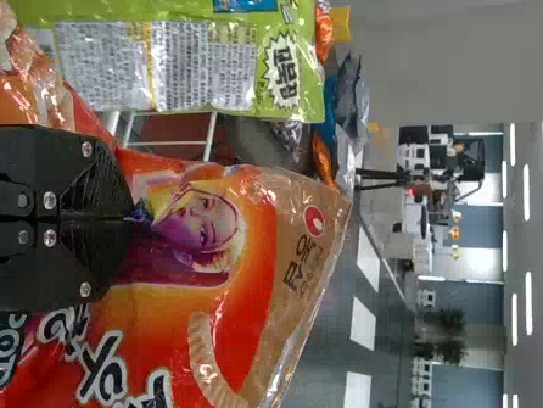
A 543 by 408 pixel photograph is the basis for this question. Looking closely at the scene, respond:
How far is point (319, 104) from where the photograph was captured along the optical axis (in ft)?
1.235

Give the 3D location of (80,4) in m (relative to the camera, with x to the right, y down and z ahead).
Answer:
(-0.110, -0.116, 0.285)

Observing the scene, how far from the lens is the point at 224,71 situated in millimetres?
329

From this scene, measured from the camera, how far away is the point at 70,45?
0.291 metres

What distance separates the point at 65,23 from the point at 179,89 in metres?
0.078

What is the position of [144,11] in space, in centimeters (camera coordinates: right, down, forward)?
(-7.8, -11.9, 30.1)

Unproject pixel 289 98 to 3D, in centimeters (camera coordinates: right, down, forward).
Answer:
(1.3, -7.8, 35.7)

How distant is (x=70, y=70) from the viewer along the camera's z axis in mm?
296

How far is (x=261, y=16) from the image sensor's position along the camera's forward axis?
32.6 centimetres

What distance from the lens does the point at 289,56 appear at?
0.347 metres

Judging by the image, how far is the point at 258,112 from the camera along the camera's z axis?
1.151ft

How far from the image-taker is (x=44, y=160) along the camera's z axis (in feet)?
0.416

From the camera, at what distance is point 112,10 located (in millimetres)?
292
